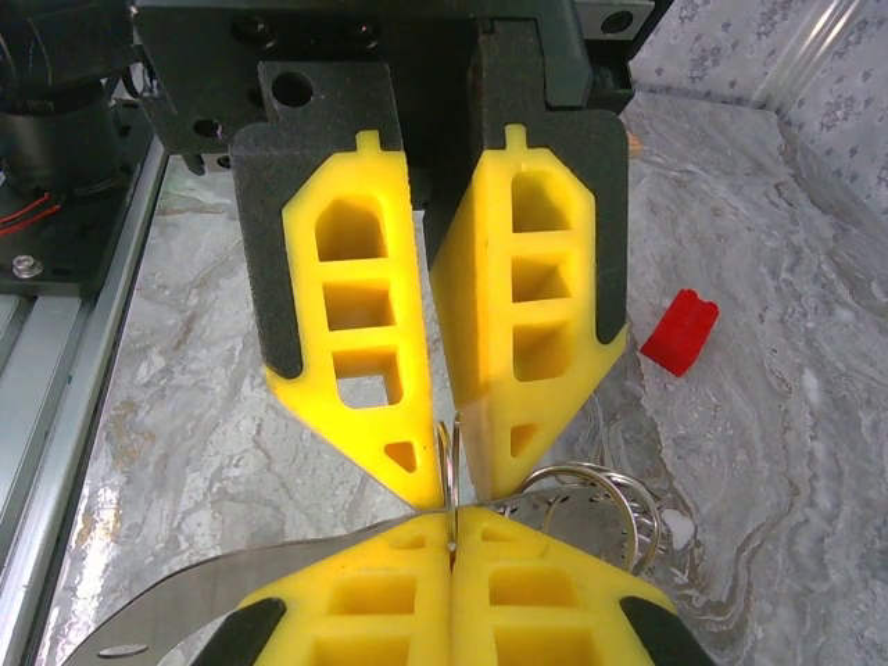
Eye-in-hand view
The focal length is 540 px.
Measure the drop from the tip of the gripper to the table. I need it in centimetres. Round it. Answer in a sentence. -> I'd estimate 16 centimetres.
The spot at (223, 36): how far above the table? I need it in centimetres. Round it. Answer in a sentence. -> It's 22 centimetres up.
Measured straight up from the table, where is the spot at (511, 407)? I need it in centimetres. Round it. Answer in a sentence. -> It's 18 centimetres up.
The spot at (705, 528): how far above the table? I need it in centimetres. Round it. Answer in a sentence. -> Its height is 0 centimetres.
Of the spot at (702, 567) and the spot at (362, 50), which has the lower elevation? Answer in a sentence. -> The spot at (702, 567) is lower.
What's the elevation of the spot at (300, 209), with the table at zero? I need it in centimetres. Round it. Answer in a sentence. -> It's 20 centimetres up.
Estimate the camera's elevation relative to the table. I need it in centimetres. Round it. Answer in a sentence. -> The camera is at 26 centimetres.
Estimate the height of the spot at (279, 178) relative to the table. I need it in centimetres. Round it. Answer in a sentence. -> It's 21 centimetres up.
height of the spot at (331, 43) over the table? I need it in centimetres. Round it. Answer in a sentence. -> It's 22 centimetres up.
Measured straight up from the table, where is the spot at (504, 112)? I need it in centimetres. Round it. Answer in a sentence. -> Its height is 22 centimetres.
